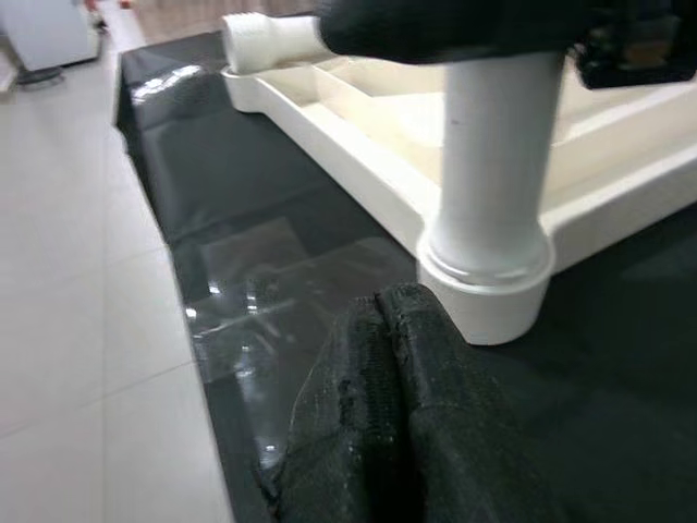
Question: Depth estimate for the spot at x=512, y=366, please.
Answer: roughly 18.2 cm

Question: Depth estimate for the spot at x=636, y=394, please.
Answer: roughly 16.9 cm

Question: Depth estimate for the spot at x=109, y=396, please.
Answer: roughly 99.2 cm

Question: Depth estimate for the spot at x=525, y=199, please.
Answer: roughly 15.3 cm

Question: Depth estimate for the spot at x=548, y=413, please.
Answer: roughly 16.6 cm

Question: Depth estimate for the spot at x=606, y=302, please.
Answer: roughly 20.5 cm

